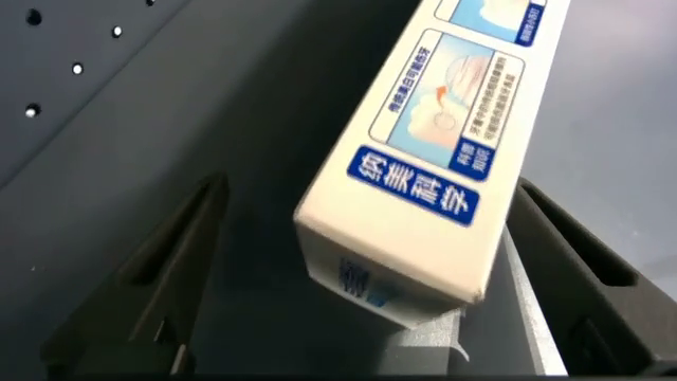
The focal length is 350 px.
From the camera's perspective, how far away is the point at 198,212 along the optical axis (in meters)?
0.099

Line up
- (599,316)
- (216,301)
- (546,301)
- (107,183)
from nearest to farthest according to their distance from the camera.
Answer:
1. (599,316)
2. (546,301)
3. (216,301)
4. (107,183)

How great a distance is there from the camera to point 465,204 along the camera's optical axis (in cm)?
7.5

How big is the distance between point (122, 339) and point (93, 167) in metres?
0.128

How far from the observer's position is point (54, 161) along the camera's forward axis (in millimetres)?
161

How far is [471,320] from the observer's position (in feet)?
0.400

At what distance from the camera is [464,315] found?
0.122 meters

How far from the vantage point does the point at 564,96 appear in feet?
0.545

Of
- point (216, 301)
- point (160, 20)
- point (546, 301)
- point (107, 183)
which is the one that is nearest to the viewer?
point (546, 301)

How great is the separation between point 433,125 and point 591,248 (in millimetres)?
52

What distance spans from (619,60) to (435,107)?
0.504ft

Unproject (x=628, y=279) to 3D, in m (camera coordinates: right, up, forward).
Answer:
(0.066, -0.019, 0.081)

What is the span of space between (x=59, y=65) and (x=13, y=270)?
0.090m

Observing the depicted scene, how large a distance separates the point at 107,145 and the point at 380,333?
0.153m

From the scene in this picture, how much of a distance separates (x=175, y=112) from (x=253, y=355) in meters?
0.123

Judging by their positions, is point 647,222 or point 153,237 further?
point 647,222

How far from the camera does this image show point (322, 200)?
0.076m

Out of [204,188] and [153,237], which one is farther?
[204,188]

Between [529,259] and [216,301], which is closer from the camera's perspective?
[529,259]

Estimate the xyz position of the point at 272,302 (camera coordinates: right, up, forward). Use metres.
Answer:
(-0.026, -0.038, 0.127)

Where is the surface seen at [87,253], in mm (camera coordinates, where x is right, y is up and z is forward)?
(-106, -23, 141)

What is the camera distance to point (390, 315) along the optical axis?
11.5 cm

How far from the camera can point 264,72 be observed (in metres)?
0.180
